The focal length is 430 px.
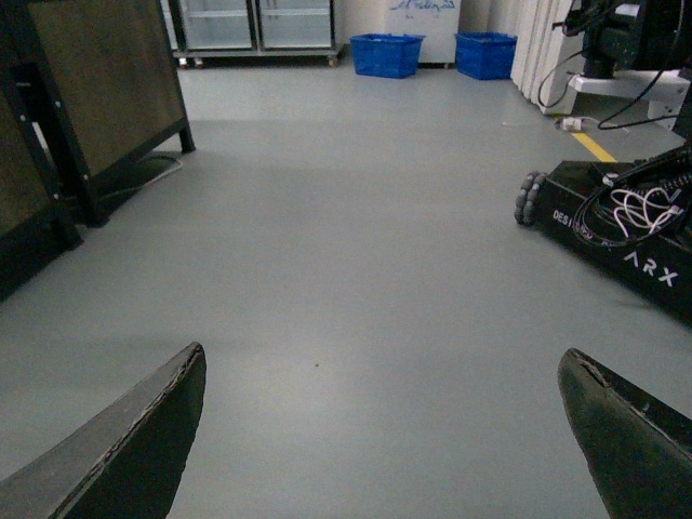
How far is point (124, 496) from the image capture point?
0.227 ft

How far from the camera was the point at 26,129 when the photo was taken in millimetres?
1025

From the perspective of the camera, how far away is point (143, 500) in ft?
0.244

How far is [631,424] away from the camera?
77 millimetres

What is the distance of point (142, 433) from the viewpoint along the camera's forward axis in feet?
0.238

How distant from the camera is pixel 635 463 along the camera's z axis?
3.02 inches

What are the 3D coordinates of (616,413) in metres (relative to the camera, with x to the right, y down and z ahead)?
(0.051, 0.028, 0.080)

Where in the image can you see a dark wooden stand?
(97, 119)

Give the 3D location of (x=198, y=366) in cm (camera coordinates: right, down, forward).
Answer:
(-3.2, 2.2, 9.4)

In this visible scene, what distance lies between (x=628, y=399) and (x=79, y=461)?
0.305 feet

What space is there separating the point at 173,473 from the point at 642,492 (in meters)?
0.087

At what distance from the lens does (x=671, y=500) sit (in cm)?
7.0

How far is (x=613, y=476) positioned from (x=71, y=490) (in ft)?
0.302

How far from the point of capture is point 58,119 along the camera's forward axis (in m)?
1.136

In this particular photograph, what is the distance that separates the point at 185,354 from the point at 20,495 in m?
0.037
